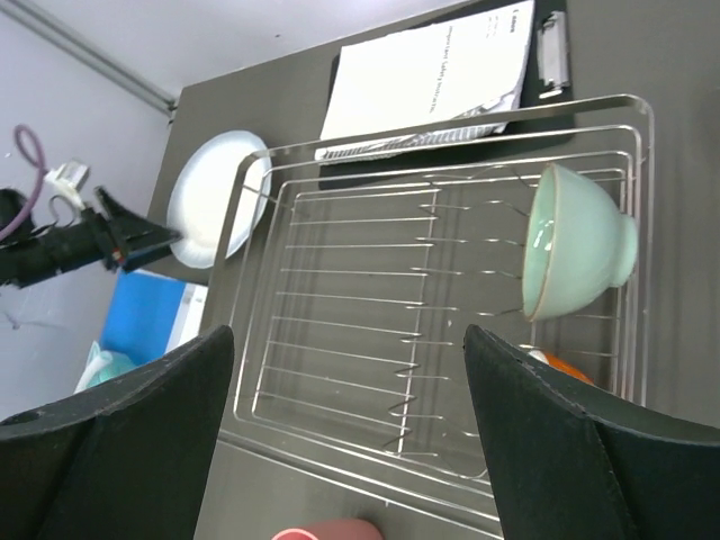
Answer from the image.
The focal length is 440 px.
Horizontally in the frame, is the hand to the right or left of the bowl at <581, 244>?

left

Which way do you shift the gripper sideways to narrow the gap between it and the rack at <366, 280>?

right

Would the gripper fingertips overshoot the bowl at <581, 244> given a forward move of 0.2 m? (Y/N)

Y

would the bowl at <581, 244> travel farther from the camera or closer to it on its way to the rack at <366, 280>?

farther

